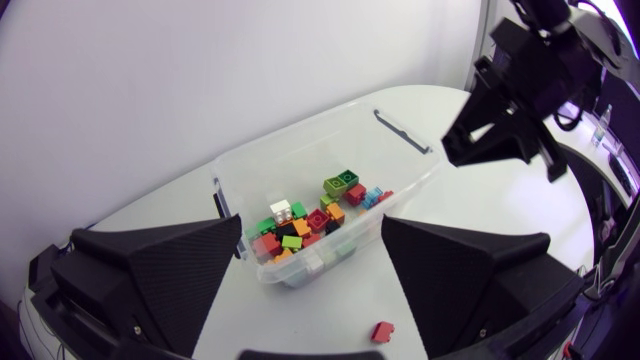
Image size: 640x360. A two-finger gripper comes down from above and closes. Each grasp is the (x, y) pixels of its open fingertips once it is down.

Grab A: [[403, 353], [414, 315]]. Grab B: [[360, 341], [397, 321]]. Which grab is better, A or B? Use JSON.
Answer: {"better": "B", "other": "misses"}

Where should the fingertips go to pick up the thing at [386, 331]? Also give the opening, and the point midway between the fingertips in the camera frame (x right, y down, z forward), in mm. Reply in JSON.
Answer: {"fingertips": [[367, 328], [395, 337]], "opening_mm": 48, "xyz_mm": [106, 253, 255]}

